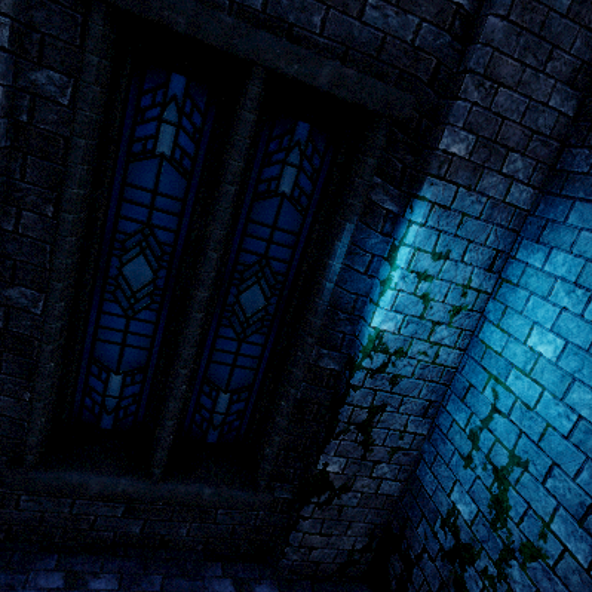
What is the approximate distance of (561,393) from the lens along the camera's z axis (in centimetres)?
325

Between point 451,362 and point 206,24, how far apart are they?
3245 mm

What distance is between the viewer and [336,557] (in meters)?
4.75

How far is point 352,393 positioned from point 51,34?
11.1 feet

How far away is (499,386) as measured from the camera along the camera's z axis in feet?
12.7

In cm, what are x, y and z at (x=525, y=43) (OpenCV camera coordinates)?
(166, -180, 347)

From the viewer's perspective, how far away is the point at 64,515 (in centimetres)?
434

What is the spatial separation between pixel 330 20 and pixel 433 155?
1.20 metres

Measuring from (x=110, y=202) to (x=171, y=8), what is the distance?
147 centimetres

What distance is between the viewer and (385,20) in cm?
353

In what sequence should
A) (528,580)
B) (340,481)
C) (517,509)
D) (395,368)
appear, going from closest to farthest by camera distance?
(528,580), (517,509), (395,368), (340,481)

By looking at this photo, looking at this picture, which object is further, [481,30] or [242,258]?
[242,258]

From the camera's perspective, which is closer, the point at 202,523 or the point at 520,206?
the point at 520,206

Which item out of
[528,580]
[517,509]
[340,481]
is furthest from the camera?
[340,481]

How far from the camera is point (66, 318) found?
150 inches

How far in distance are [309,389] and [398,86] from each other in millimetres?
2635

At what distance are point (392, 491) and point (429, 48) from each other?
3941mm

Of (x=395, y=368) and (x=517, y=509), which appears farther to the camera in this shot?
(x=395, y=368)

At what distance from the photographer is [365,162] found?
3.73 m

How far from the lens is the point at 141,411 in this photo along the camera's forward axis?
454cm

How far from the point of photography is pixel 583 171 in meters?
3.60

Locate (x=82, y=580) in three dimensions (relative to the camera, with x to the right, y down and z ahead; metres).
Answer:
(-1.87, 2.52, 4.11)

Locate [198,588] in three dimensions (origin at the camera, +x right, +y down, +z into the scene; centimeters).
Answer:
(-91, 277, 434)
